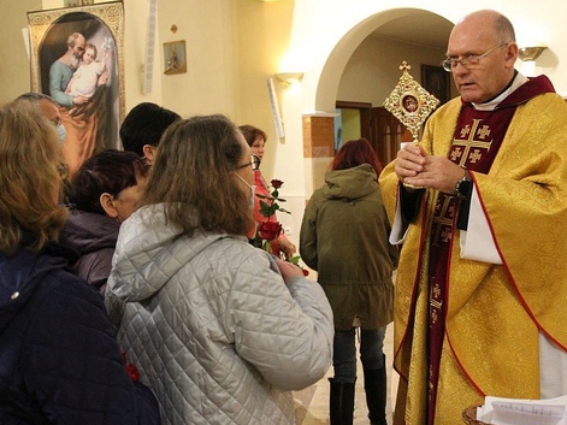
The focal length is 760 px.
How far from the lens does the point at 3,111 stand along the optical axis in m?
1.44

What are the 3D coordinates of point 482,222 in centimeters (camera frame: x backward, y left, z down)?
(-224, -59, 3)

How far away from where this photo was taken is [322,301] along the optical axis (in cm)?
184

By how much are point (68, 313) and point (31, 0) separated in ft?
33.2

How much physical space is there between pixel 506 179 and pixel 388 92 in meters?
10.0

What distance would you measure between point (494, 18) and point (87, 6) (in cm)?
447

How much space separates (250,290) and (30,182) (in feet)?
1.69

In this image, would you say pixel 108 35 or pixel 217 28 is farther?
pixel 217 28

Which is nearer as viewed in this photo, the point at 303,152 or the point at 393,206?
the point at 393,206

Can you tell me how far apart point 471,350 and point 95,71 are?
4739 millimetres

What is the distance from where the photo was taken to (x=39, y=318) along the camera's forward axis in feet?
4.37

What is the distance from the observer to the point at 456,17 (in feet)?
26.8

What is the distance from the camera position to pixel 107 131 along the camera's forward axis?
6443 millimetres

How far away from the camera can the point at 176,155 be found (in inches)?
68.5

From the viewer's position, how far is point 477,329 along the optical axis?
2.44 meters

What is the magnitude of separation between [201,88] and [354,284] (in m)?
6.33

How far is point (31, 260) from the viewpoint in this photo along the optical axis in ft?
4.45

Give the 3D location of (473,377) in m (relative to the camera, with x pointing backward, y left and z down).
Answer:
(-2.42, -0.61, 0.53)

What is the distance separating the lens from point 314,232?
159 inches

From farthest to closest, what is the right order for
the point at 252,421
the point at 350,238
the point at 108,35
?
the point at 108,35, the point at 350,238, the point at 252,421

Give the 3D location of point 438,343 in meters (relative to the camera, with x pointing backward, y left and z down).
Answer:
(-2.54, -0.52, 0.44)

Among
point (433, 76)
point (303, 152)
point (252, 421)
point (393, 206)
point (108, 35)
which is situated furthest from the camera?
point (433, 76)
